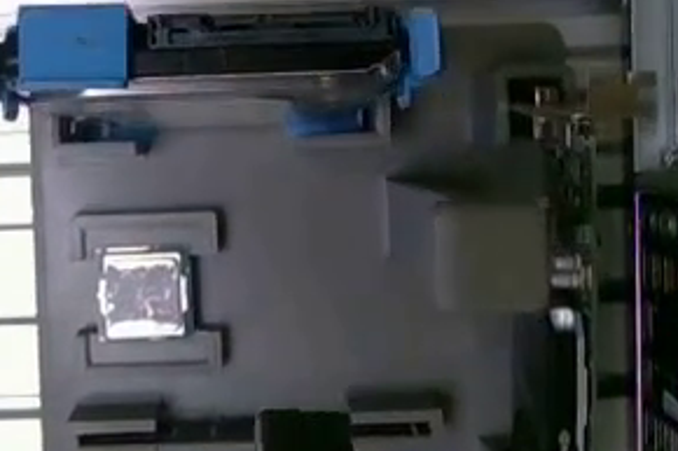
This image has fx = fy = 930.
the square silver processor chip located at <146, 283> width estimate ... 34 millimetres.
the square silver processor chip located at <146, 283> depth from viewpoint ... 360 millimetres.
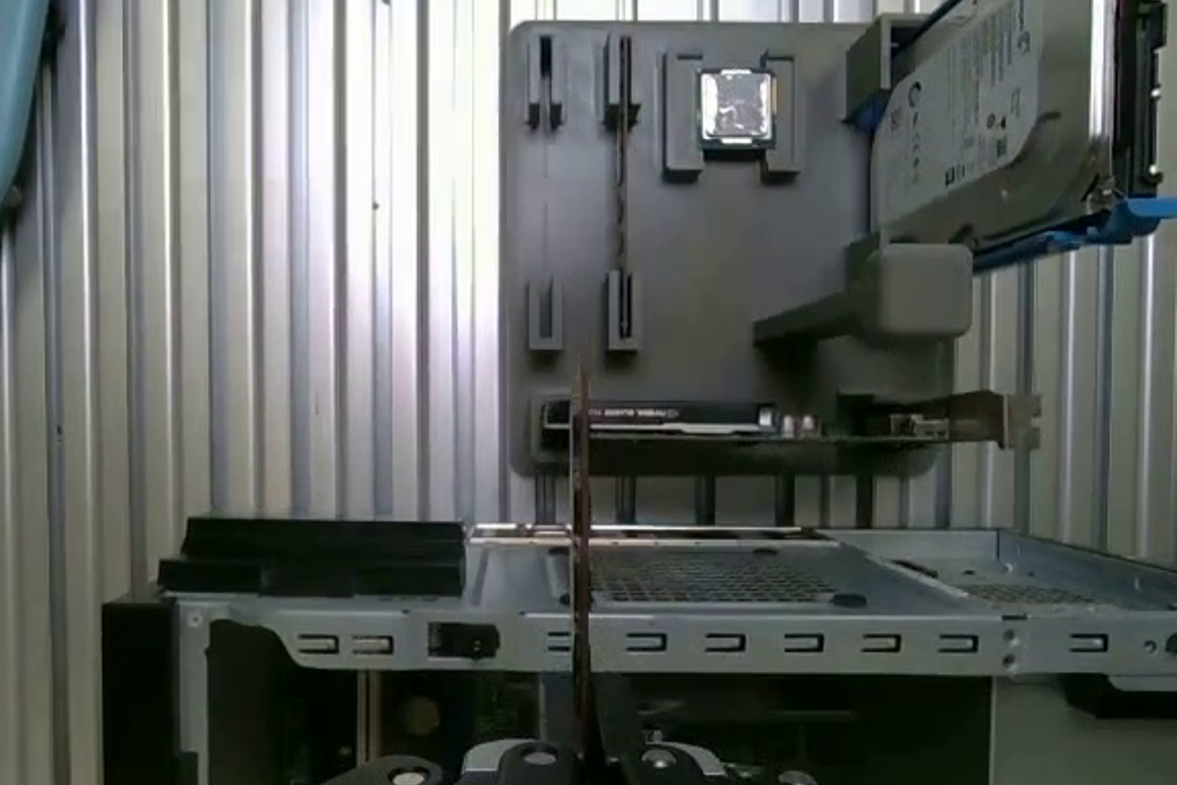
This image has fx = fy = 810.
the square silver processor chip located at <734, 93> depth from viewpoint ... 368 millimetres.
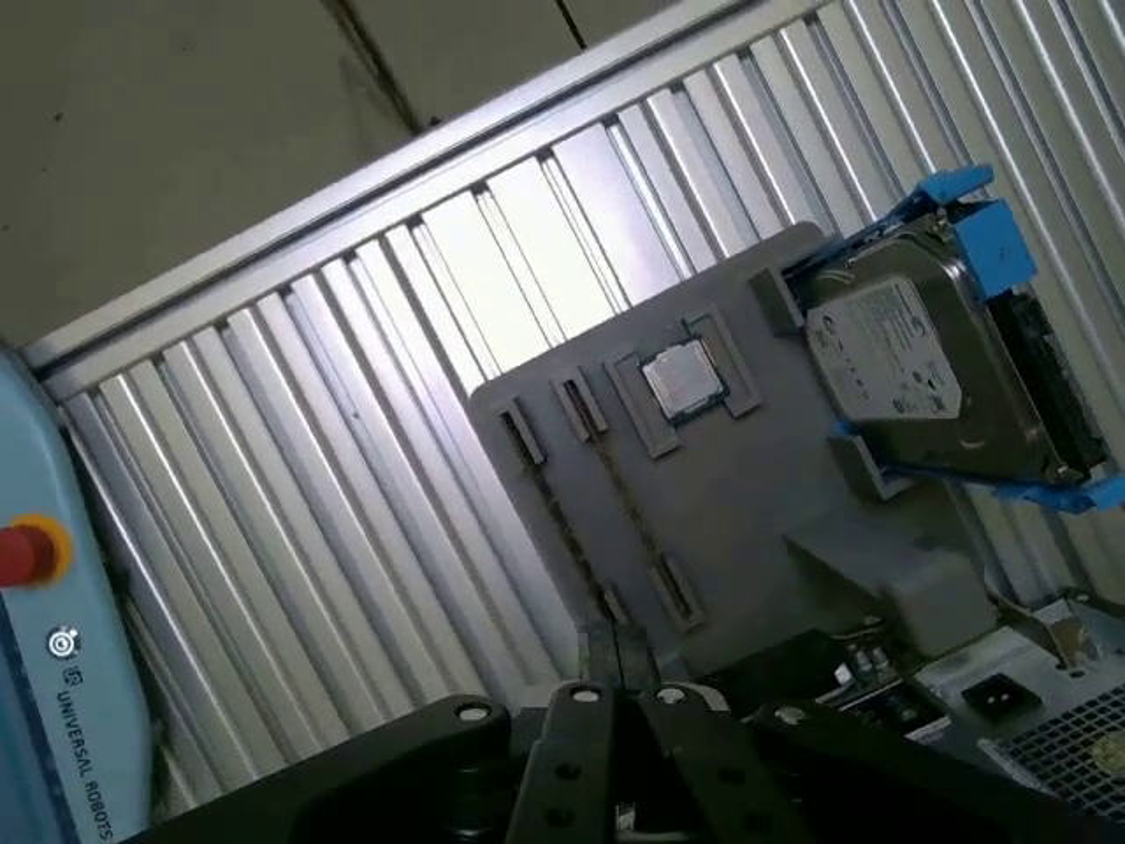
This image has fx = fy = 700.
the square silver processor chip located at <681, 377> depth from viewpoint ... 354 millimetres.
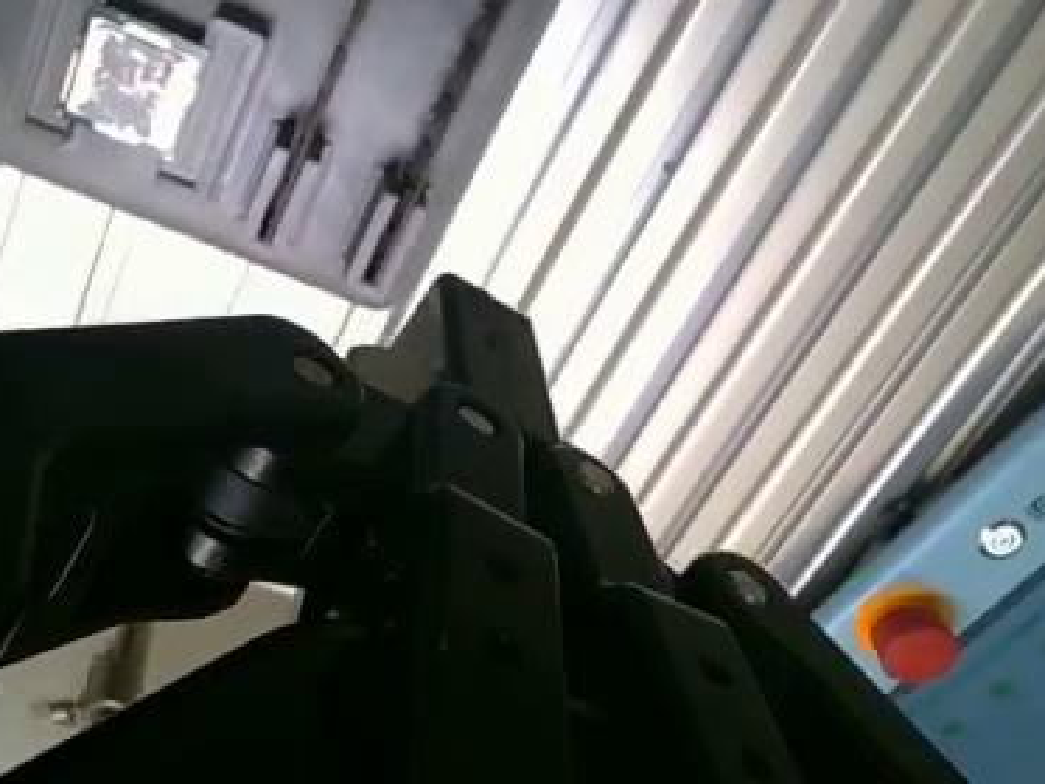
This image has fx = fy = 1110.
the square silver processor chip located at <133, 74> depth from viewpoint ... 329 millimetres.
